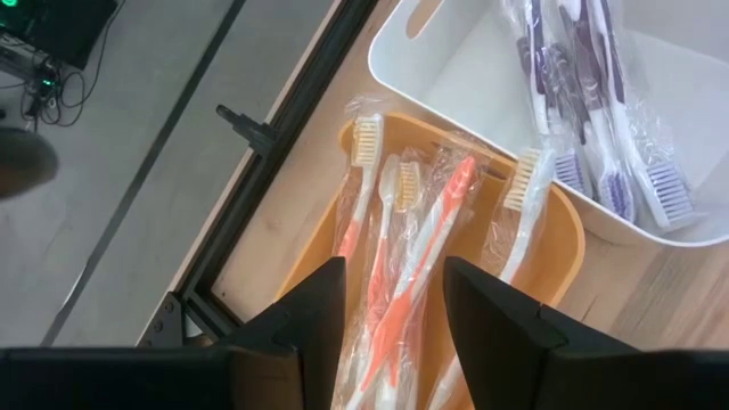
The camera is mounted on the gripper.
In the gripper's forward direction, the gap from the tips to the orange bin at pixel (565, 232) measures 53 mm.
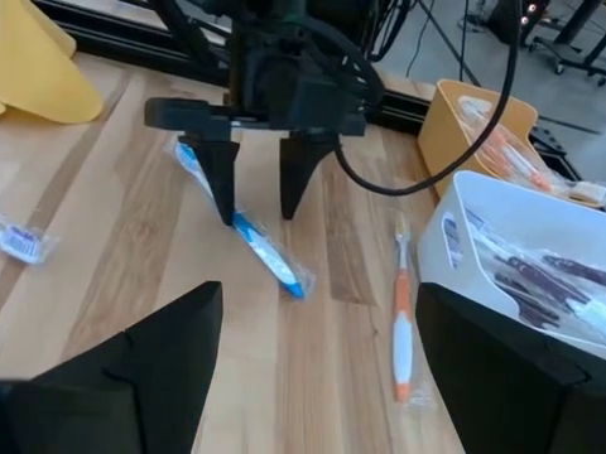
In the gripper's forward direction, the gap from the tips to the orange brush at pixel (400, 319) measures 185 mm.
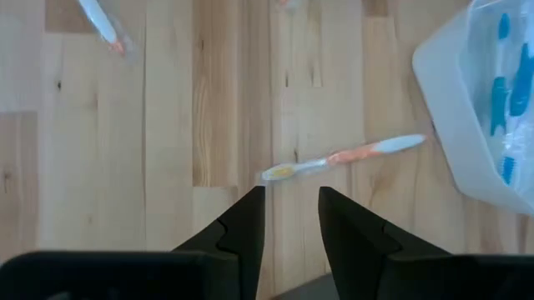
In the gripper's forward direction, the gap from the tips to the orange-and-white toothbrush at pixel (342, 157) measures 161 mm.
